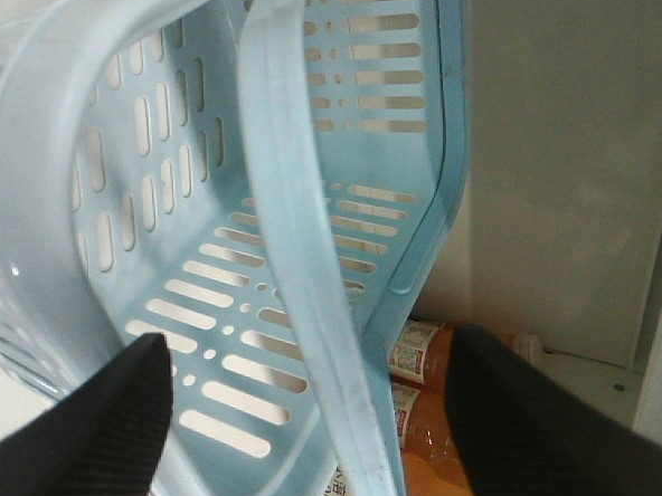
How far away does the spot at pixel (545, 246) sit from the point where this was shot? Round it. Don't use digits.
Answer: Twenty-one inches
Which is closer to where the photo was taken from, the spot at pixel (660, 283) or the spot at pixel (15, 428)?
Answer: The spot at pixel (15, 428)
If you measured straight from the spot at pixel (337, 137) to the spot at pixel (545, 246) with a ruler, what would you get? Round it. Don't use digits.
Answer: Eleven inches
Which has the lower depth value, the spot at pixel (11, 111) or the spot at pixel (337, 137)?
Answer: The spot at pixel (11, 111)
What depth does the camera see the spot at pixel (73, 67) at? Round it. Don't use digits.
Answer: Four inches
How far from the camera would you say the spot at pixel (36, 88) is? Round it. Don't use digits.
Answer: Four inches
